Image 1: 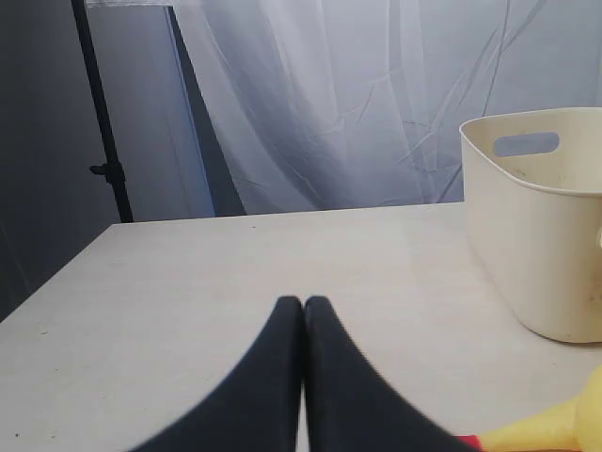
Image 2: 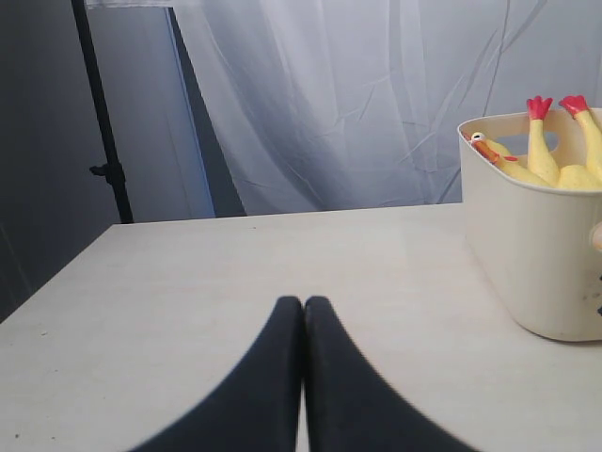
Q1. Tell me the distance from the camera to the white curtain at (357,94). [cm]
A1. 87.4cm

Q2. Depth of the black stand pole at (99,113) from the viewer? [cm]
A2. 82.9cm

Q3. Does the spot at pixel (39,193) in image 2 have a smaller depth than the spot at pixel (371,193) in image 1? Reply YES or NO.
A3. NO

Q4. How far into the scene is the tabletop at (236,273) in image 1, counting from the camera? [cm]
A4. 58.9cm

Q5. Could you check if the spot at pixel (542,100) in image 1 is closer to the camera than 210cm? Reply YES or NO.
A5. YES

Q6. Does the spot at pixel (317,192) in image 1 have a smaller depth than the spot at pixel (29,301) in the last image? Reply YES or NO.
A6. NO

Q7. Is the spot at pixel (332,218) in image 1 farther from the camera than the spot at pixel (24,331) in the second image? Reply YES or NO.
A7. YES

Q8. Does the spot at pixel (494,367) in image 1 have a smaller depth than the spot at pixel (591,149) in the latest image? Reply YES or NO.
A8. YES

